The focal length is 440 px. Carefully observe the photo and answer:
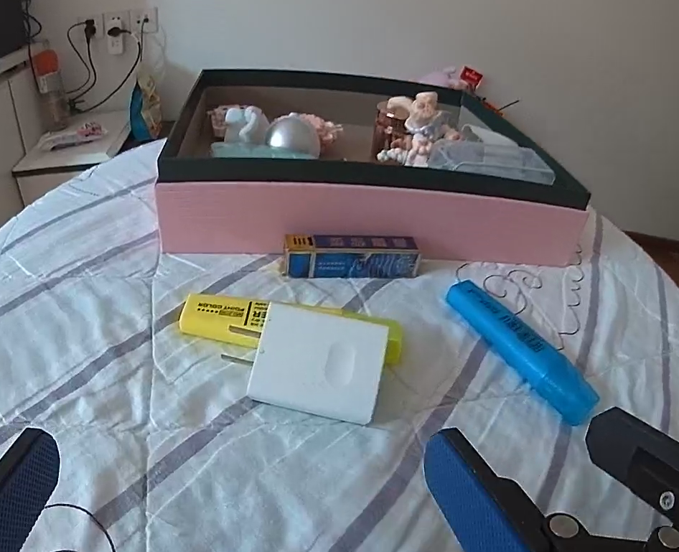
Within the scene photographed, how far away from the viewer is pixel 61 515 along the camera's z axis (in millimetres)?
115

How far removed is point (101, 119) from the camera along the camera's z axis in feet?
3.799

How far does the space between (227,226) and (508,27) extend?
154.5 cm

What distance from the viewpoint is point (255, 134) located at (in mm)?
299

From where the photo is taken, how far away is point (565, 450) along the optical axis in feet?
0.576

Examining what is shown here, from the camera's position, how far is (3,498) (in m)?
0.062

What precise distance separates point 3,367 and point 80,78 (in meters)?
1.348

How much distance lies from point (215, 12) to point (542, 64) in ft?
3.852

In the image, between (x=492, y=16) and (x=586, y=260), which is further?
(x=492, y=16)

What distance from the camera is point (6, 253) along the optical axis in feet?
0.725

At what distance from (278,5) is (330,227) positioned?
1226 millimetres

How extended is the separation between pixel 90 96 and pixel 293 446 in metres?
1.418

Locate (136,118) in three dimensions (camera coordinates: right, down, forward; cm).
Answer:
(-55.4, -46.1, 110.3)

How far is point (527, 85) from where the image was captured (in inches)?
57.80

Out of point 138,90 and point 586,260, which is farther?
point 138,90

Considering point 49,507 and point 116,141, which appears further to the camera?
point 116,141

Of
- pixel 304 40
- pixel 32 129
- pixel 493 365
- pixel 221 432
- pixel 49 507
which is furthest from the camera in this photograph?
pixel 304 40

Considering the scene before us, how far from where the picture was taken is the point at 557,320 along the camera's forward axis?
0.248m

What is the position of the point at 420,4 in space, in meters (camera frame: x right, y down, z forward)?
(0.314, -0.878, 1.242)

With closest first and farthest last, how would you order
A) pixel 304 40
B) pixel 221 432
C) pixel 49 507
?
pixel 49 507 < pixel 221 432 < pixel 304 40

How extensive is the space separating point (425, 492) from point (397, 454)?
0.066ft

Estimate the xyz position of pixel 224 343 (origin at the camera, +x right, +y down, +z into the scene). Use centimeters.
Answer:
(-5.3, 3.1, 19.7)

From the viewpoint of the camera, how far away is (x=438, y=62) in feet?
4.501
